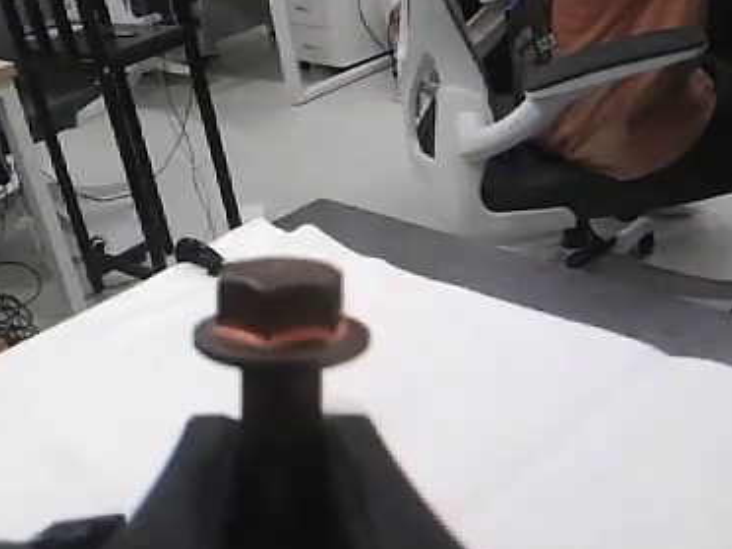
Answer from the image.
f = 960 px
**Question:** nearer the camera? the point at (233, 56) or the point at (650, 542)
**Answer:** The point at (650, 542)

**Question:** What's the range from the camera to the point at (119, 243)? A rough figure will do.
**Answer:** 2.6 metres

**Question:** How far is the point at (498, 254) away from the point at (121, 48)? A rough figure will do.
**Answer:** 1.6 metres

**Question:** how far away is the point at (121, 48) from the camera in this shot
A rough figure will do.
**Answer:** 2.1 metres

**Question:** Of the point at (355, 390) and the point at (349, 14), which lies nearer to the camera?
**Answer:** The point at (355, 390)

